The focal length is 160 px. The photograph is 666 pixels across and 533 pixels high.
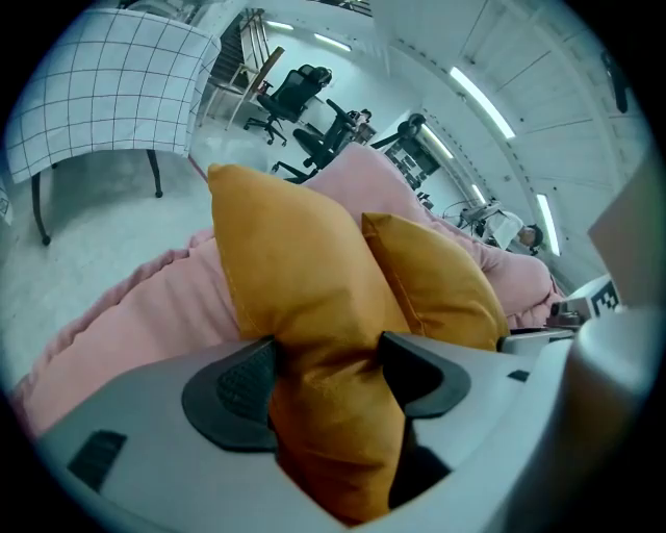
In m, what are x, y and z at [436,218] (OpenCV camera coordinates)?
(0.235, -0.097, 0.301)

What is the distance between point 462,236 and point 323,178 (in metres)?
0.344

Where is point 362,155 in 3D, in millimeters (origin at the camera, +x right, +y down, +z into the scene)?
(60, -196, 253)

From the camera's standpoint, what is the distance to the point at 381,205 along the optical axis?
0.838ft

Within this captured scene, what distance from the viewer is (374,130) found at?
293.7 cm

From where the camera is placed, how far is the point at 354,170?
251 mm

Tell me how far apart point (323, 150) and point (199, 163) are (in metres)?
0.803

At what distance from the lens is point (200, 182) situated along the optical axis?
25.98 inches

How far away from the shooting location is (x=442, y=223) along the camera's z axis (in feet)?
0.989

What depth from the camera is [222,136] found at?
1.026m

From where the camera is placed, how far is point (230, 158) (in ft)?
3.101

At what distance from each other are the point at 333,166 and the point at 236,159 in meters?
1.201

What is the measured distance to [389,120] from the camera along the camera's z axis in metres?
2.749

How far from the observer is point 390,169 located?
259 millimetres

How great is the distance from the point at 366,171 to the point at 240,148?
150.6 cm

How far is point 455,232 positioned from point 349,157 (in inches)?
11.38

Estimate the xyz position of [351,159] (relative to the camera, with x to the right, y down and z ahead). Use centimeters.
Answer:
(3.8, -18.7, 25.6)
